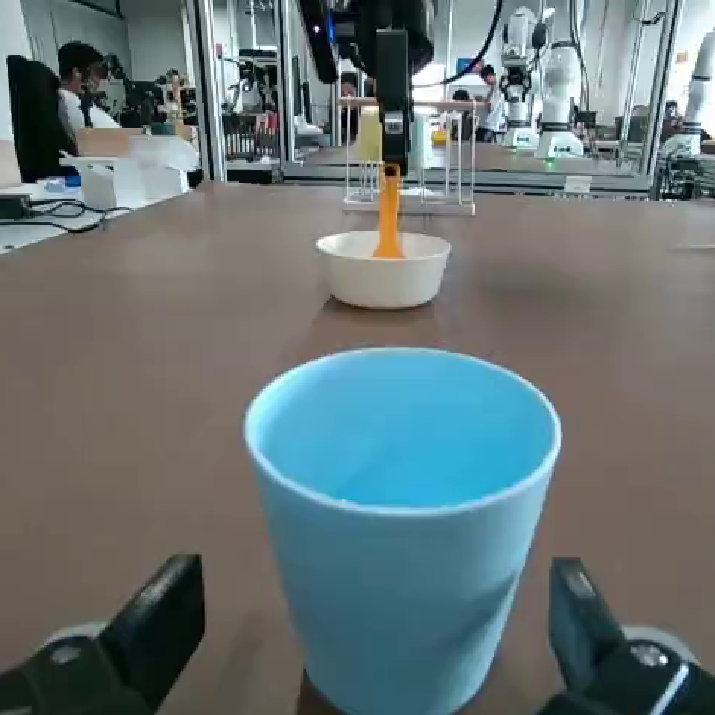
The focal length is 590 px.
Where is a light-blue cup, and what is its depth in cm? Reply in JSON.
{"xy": [402, 519], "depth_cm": 11.4}
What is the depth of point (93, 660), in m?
0.098
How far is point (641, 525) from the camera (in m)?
0.241
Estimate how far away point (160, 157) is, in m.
1.142
